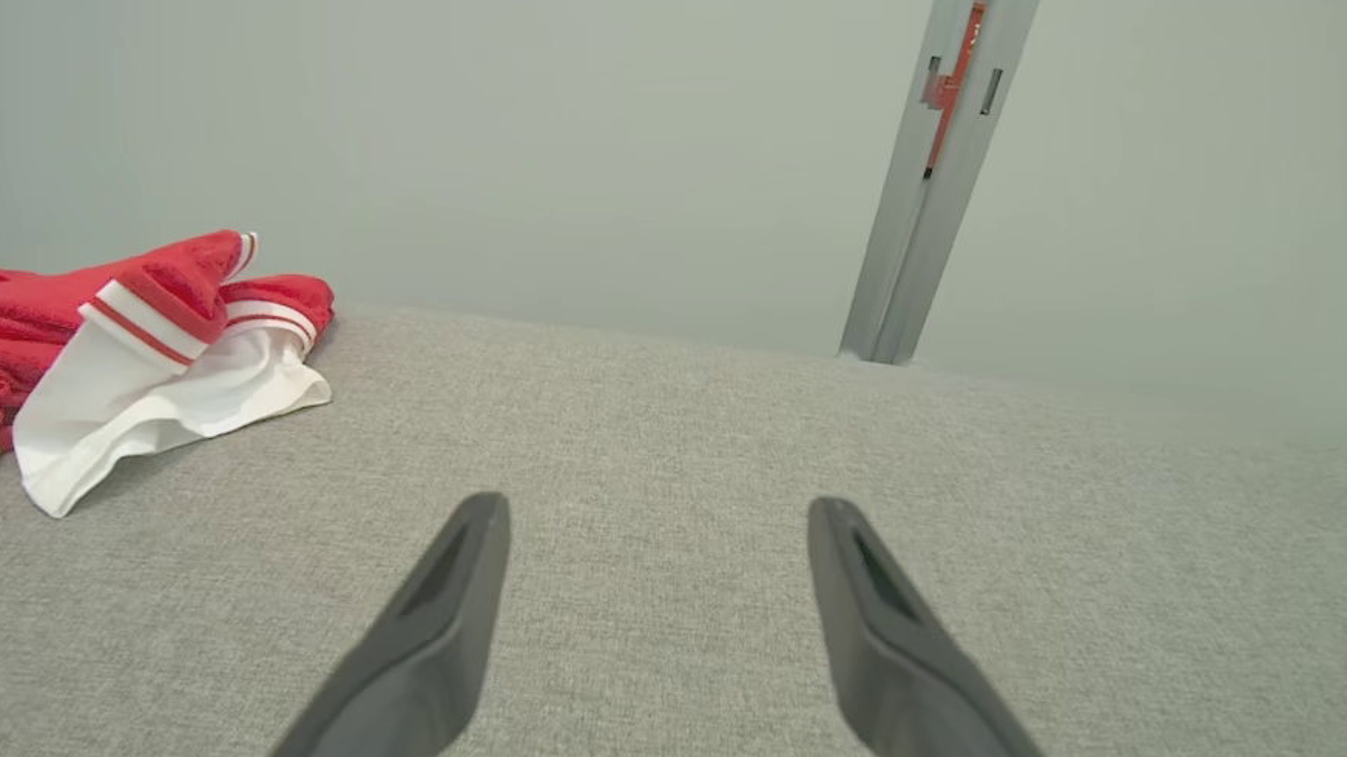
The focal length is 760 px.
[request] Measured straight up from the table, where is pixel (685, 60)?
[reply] 7.7cm
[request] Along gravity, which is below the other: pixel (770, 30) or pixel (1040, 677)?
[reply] Pixel (1040, 677)
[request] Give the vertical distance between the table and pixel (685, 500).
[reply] 0.0cm
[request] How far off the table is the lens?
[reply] 18.5cm
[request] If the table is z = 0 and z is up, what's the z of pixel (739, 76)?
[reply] 7.0cm
